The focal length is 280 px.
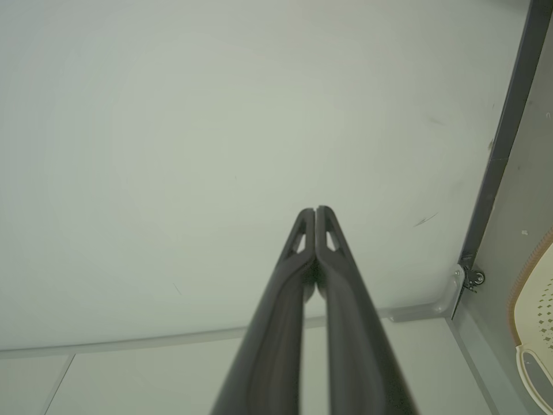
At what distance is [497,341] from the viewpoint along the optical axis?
2.138ft

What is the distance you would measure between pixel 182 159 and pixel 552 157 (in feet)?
2.154

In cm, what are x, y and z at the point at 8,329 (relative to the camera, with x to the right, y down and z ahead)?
(-74.1, 33.7, 80.9)

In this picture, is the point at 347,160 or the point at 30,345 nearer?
the point at 347,160

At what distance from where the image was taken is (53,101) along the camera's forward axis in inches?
18.41

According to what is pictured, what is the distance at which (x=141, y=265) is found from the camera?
68.8 centimetres

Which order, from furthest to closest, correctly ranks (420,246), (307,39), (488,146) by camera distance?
(420,246) > (488,146) > (307,39)

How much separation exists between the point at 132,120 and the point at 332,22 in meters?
0.356

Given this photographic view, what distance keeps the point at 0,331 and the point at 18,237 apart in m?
0.409

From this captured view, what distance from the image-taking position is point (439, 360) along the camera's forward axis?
0.688 meters

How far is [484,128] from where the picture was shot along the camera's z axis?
20.05 inches

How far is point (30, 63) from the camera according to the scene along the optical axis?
0.433m

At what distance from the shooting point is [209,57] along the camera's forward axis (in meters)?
0.437

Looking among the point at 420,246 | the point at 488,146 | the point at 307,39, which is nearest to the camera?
the point at 307,39

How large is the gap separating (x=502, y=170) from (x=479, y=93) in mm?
191

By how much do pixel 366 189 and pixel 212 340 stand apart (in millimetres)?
595

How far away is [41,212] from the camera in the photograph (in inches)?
23.25

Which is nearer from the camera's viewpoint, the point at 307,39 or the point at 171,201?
the point at 307,39

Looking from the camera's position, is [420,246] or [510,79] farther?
[420,246]

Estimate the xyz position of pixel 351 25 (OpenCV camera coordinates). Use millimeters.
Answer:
(112, -273, 412)

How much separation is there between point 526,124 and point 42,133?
2.832ft

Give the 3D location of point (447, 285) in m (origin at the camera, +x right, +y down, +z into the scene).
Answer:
(0.471, 0.214, 0.740)

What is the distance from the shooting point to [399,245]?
68.7cm
